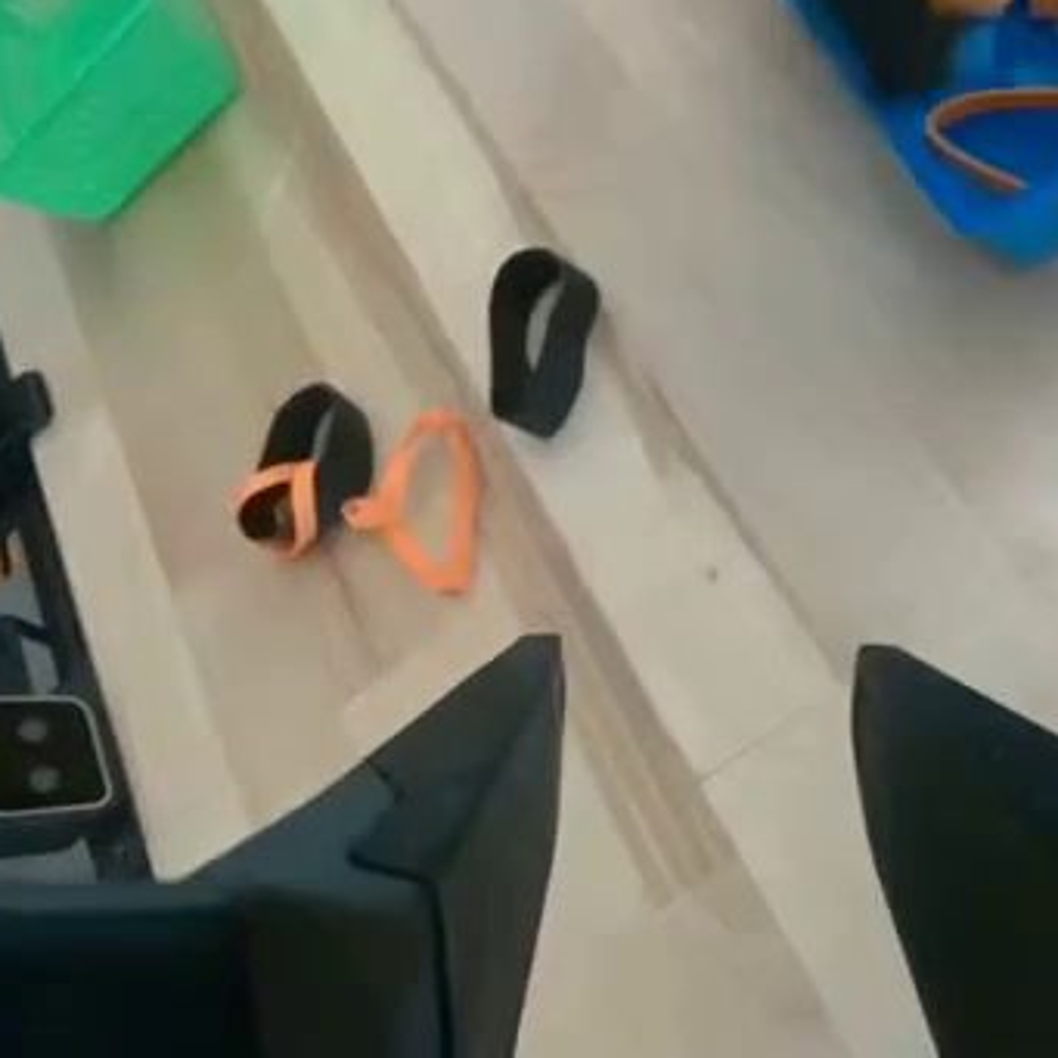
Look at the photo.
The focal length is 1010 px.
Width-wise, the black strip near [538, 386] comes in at 2.7 centimetres.
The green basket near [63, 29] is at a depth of 45.9 centimetres.
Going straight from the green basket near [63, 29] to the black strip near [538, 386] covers 34.4 centimetres.
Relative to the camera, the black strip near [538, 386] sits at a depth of 28.8 centimetres.
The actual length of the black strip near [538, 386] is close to 5.2 centimetres.
